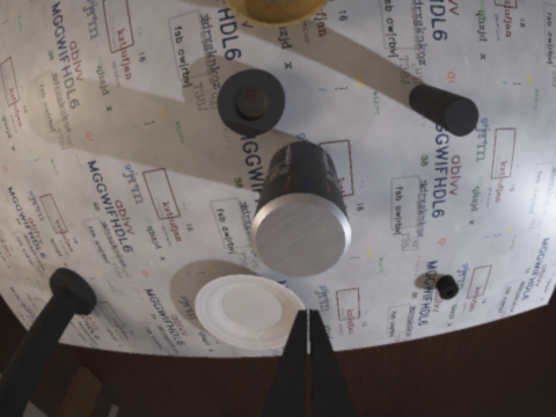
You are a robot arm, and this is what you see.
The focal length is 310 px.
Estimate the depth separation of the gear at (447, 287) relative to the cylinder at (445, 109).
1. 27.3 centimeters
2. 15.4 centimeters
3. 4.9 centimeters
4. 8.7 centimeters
2. 15.4 centimeters
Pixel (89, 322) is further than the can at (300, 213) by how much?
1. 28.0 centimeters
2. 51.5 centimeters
1. 28.0 centimeters
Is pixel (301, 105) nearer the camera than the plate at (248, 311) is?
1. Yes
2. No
1. Yes
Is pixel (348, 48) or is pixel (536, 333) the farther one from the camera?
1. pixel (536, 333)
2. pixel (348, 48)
1. pixel (536, 333)
